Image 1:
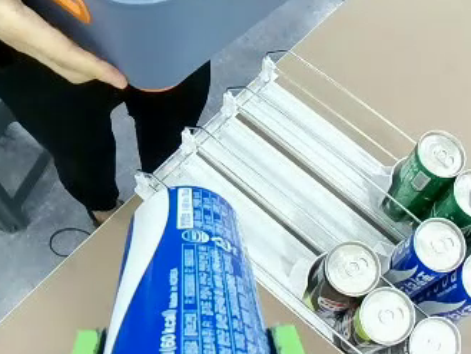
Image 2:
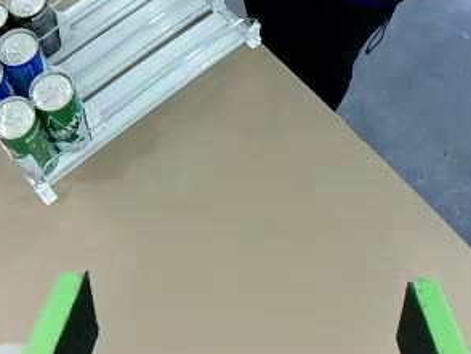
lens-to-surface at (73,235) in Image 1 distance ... 1495 millimetres.
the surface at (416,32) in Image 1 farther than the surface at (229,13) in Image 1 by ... 356 millimetres.
